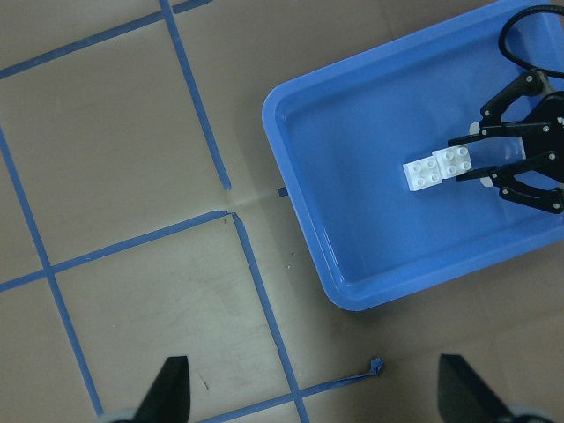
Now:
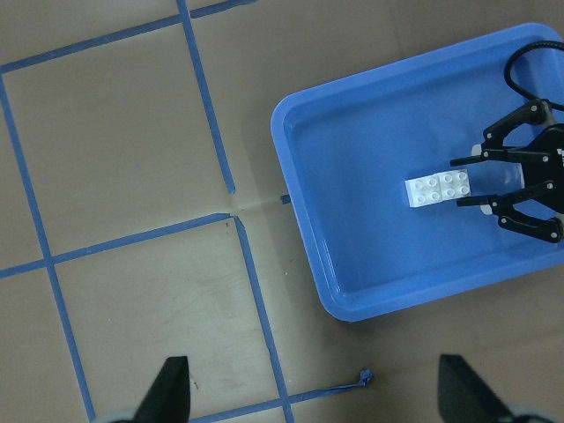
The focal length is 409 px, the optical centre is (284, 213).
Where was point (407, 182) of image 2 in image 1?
[405, 166]
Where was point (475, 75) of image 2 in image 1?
[467, 51]
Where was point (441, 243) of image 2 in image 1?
[444, 225]
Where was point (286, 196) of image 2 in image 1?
[283, 188]
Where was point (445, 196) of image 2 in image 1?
[447, 174]
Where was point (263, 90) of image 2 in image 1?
[252, 82]
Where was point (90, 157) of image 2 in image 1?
[82, 163]
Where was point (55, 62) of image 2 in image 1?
[39, 68]
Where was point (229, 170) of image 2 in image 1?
[223, 166]
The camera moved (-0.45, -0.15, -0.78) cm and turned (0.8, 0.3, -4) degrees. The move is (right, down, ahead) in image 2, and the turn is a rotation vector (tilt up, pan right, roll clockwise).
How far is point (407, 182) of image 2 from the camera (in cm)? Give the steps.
Match in image 1: (405, 166)
Lens distortion: small
Corrected for the turn = (405, 166) rotated by (-0.8, -0.3, 4) degrees = (405, 180)
Shift in x = 405 - 407 = -2 px, too small to triangulate
Depth by eye ≈ 47.2 cm
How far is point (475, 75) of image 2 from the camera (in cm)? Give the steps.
Match in image 1: (467, 51)
Lens distortion: small
Corrected for the turn = (467, 51) rotated by (-0.8, -0.3, 4) degrees = (474, 71)
Shift in y = 71 - 75 = -4 px, too small to triangulate
Depth by eye ≈ 47.7 cm
